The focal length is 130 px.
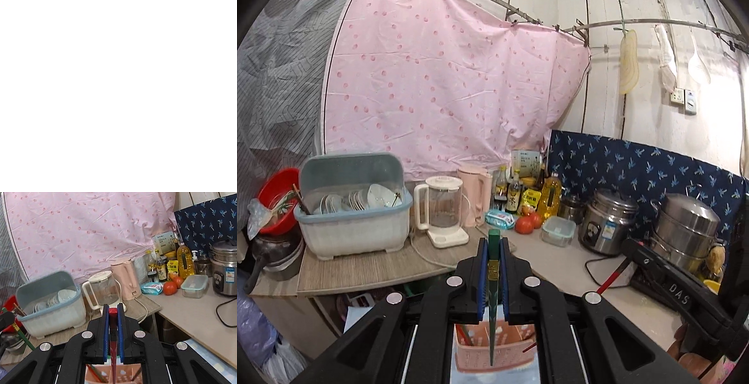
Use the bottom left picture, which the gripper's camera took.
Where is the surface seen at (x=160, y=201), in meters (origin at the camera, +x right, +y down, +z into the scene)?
(0.336, -0.667, 0.862)

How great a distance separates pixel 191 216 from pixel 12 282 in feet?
4.661

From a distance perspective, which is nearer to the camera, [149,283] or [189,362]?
[189,362]

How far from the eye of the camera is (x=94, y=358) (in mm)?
66

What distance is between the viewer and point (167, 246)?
1.043 metres

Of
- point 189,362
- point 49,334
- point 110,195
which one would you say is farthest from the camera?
point 110,195

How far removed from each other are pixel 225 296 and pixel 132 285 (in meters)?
0.533

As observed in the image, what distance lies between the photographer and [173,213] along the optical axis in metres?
0.980

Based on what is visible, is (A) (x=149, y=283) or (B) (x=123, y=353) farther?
(A) (x=149, y=283)

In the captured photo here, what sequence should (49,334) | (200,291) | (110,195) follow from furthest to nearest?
(110,195) > (49,334) > (200,291)

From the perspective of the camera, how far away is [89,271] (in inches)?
35.15

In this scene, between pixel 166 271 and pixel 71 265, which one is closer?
pixel 71 265

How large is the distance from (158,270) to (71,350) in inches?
38.38

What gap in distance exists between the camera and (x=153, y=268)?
3.315 feet

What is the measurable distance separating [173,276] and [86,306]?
0.616 metres

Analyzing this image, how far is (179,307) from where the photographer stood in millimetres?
651

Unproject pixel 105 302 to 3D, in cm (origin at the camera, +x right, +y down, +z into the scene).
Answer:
(-7.0, 8.0, 74.3)

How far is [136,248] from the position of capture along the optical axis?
977mm

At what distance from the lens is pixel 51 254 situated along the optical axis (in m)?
0.779

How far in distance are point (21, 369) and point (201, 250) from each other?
121.0 centimetres

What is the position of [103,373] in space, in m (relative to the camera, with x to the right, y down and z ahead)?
(-0.042, 0.257, 0.346)

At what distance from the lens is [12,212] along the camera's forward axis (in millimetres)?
590

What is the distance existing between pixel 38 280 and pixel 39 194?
57.6cm
